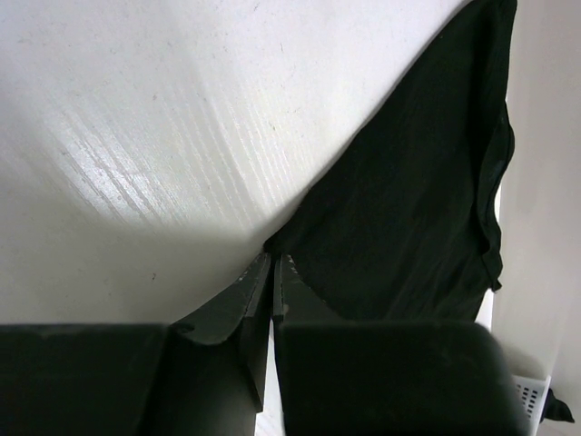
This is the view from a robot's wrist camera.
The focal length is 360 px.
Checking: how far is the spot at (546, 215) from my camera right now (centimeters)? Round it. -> 50 centimetres.
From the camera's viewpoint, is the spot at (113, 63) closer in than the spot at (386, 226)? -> Yes.
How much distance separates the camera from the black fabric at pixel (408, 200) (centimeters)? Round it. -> 25 centimetres.
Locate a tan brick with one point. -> Not in frame.
